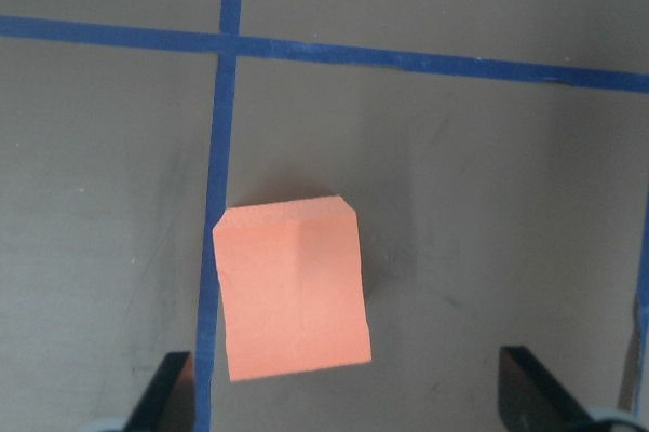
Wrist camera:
Aligning the claw with the orange block in the tool frame takes 2.0 centimeters left and 2.0 centimeters up.
